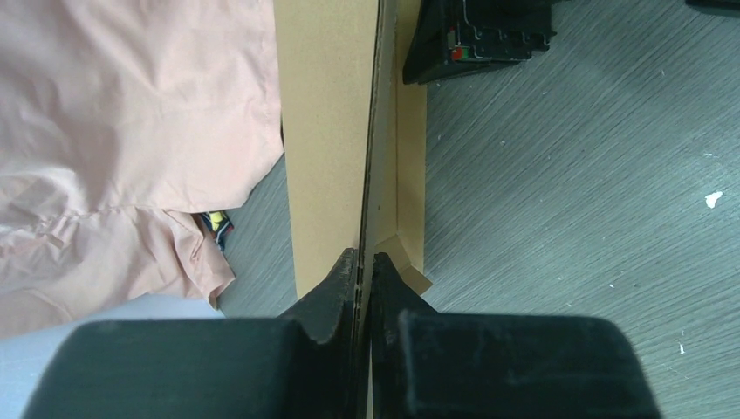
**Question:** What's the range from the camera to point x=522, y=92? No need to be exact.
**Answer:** Roughly 273 millimetres

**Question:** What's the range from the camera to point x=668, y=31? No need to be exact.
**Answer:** Roughly 219 millimetres

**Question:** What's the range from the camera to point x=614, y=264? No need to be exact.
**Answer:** Roughly 267 millimetres

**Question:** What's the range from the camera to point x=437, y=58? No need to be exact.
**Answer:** Roughly 245 millimetres

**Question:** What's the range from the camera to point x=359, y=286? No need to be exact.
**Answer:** Roughly 103 millimetres

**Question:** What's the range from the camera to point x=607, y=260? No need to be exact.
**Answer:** Roughly 269 millimetres

